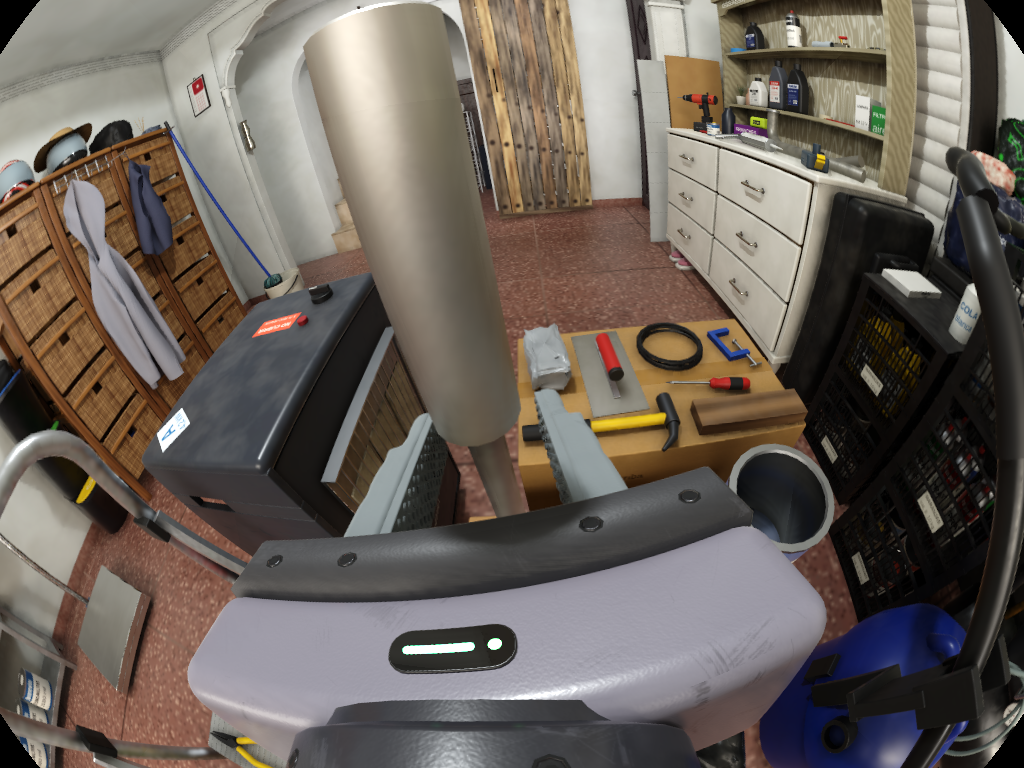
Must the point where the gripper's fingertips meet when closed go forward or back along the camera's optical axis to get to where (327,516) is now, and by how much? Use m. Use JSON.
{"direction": "forward", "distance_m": 0.211}

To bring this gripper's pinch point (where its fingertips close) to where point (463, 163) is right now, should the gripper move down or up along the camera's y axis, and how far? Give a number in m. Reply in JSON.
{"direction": "up", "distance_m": 0.071}

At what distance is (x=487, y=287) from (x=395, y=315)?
26 mm

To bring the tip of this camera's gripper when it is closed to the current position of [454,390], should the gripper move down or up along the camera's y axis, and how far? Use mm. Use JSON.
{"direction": "up", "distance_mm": 18}

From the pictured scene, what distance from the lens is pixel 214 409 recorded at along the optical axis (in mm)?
373

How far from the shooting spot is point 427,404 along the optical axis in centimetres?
11.9

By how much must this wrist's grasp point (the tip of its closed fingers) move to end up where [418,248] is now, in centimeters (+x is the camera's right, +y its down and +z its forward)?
(-1.0, -5.1, -10.6)

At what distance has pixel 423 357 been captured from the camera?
0.328 ft

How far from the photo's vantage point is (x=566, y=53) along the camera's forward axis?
1926 mm

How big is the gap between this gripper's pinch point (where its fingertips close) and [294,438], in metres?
0.29

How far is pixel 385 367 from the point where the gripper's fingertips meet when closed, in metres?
0.47

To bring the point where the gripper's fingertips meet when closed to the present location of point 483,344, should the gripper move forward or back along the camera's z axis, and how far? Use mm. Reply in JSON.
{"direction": "back", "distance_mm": 83}

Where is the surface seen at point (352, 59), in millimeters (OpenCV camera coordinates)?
(-31, -64, 47)

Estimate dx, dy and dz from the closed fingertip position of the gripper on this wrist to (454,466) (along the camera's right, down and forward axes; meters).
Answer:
(-0.146, 0.205, 0.792)

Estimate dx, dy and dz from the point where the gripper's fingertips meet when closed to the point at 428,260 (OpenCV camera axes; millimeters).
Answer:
(-8, -49, -104)

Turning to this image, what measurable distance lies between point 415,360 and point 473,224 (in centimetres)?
4.2

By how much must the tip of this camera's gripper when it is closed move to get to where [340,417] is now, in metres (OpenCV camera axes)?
(-0.223, 0.026, 0.278)

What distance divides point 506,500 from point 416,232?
0.13 meters

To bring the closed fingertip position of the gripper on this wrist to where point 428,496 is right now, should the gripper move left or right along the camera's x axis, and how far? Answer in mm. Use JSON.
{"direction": "left", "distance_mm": 21}

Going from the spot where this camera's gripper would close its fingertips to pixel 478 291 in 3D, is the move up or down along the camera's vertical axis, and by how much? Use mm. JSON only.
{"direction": "up", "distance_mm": 44}
